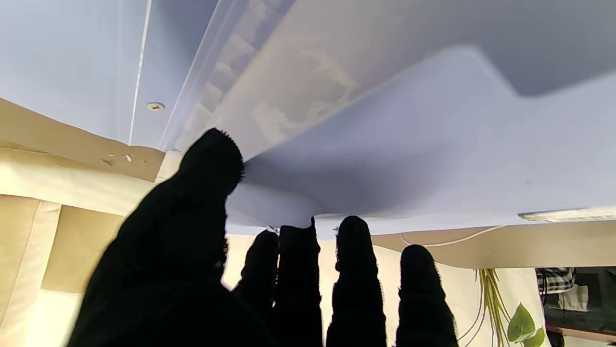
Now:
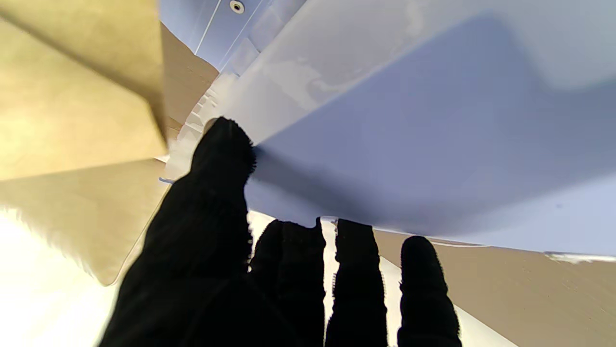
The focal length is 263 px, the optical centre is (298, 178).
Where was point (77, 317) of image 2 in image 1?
out of view
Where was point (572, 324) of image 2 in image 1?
[453, 237]
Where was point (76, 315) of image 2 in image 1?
out of view
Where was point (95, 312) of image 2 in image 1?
out of view
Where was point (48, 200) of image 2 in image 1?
out of view
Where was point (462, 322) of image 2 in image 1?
[378, 256]
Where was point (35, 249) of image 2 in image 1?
out of view
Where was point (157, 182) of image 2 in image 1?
[11, 224]
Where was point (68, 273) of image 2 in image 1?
out of view
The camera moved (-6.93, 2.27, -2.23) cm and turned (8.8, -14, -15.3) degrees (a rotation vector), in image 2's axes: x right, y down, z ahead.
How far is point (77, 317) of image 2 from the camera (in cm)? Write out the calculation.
In image 1: out of view, so can't triangulate
Estimated depth ≈ 36.2 cm
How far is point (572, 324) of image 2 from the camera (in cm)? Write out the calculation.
In image 1: (453, 237)
Lens distortion: too large to triangulate
Estimated depth ≈ 30.6 cm
